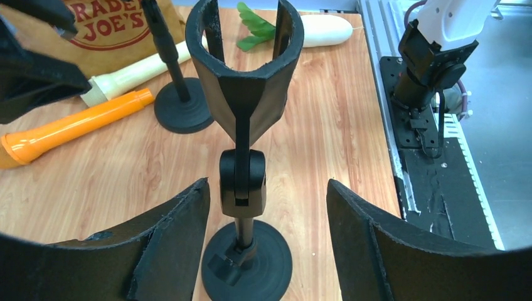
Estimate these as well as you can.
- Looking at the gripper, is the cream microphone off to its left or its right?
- Left.
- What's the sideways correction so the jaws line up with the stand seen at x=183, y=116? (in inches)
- 5.5in left.
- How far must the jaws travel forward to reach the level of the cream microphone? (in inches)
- 10.9in.
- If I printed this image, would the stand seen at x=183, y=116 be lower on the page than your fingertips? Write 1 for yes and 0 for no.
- 0.
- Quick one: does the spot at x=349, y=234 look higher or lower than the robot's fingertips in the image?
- Lower.
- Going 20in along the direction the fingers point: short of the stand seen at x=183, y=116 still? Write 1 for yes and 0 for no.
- 0
